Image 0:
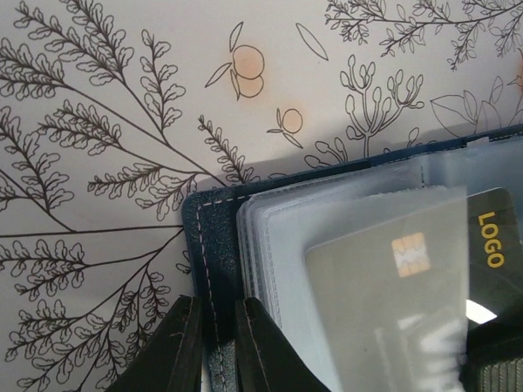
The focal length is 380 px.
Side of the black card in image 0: right.
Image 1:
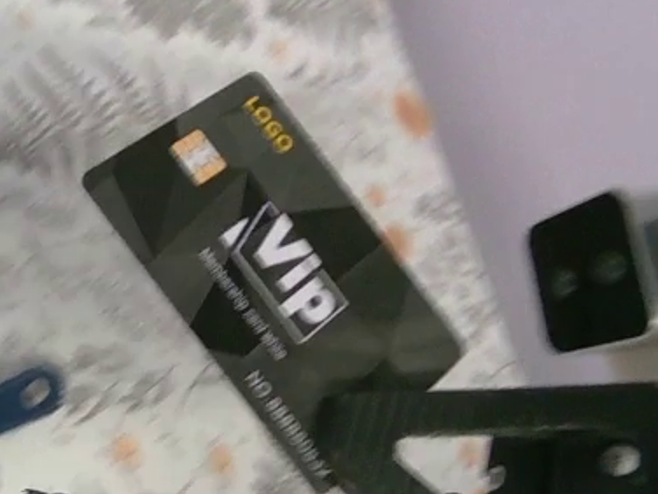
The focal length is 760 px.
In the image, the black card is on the left.
